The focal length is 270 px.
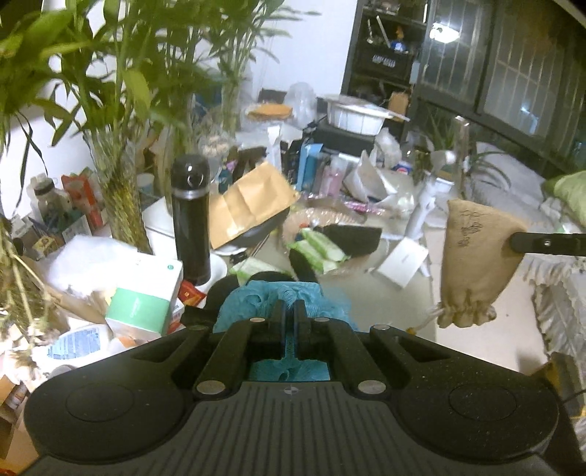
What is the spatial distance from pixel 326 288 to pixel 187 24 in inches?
24.44

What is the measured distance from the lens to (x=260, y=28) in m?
0.60

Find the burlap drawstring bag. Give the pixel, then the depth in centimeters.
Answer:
(476,256), 21.3 centimeters

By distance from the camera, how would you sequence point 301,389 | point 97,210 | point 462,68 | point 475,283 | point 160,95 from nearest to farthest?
point 301,389 < point 475,283 < point 160,95 < point 97,210 < point 462,68

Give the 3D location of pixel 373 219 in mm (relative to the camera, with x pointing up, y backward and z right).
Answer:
(74, -788, 249)

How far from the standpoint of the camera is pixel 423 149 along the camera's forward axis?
1.49 m

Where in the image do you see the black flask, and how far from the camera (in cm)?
(191,216), 42.0 cm

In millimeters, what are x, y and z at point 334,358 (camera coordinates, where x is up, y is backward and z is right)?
(-38, -84, 15)

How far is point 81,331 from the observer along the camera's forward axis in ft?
1.05

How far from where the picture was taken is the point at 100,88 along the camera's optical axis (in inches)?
12.33

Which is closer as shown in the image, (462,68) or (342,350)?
(342,350)

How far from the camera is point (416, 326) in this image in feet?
1.65

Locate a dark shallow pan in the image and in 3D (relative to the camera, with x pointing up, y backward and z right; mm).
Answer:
(256, 234), at (19, -577, -70)

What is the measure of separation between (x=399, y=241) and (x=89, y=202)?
2.901ft

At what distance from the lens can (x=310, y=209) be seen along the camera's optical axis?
0.73 meters

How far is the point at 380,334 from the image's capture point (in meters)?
0.09

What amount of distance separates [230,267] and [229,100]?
51.3 cm

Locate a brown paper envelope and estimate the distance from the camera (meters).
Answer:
[249, 205], 0.561 meters

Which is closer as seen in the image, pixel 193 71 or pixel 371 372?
pixel 371 372

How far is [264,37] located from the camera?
1.19 m

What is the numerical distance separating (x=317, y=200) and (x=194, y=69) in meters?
0.47

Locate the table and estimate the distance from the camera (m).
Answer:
(410, 293), 0.575 m

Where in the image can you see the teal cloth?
(286,298)
